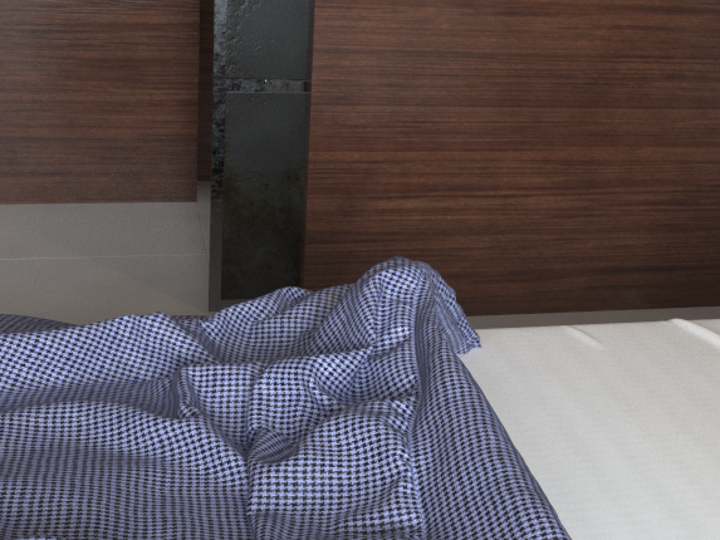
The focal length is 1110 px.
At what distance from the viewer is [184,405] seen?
166 cm

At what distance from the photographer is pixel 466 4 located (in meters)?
3.10

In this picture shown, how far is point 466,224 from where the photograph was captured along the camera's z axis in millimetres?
3343

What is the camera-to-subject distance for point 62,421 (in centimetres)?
165

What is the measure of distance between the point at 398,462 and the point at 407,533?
0.38ft

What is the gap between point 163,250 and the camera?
12.7ft

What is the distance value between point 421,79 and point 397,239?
49cm

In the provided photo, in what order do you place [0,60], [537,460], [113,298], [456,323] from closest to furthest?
1. [537,460]
2. [456,323]
3. [113,298]
4. [0,60]

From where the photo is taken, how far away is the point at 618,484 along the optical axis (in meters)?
1.72

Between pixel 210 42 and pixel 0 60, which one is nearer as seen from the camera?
pixel 0 60

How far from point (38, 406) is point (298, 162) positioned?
1.71 m

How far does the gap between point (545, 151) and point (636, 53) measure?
40 centimetres

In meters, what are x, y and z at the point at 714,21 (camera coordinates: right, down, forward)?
(1.08, -0.75, 3.27)

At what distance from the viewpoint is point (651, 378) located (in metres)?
2.07

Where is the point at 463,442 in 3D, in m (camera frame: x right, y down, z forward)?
(0.13, 0.22, 1.47)

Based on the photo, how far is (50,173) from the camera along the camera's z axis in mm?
4275

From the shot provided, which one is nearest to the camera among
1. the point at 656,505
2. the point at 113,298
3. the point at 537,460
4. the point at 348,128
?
the point at 656,505

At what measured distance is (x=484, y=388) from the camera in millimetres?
2008

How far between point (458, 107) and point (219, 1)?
2.45 ft

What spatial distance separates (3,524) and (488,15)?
7.10 feet

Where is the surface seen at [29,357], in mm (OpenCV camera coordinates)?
(-512, 132, 1779)

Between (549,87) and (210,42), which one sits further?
(210,42)
